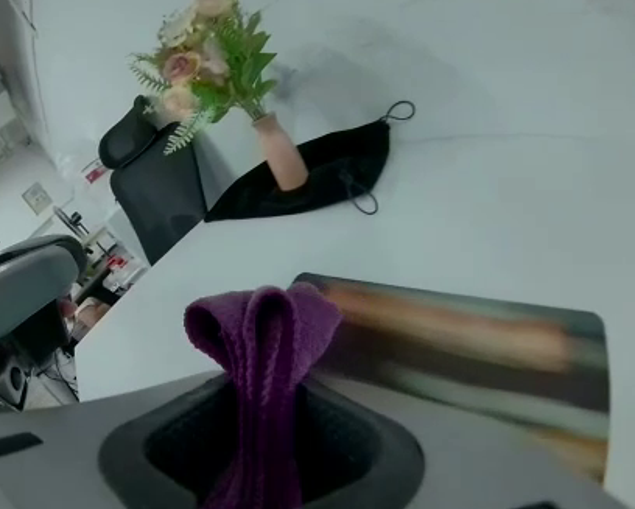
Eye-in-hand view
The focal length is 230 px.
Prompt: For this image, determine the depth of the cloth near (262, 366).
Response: 0.083 meters

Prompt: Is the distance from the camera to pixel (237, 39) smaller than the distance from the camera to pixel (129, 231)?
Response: Yes

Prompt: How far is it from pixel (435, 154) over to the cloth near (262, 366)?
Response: 0.358 meters

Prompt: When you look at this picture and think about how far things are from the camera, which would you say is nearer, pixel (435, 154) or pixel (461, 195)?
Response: Pixel (461, 195)

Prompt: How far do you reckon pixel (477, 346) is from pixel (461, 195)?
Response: 0.170 meters

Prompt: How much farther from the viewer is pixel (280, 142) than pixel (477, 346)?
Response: 0.225 meters

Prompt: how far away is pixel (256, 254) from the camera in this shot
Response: 0.292 meters

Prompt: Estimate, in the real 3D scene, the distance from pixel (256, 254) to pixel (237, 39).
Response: 0.272 meters

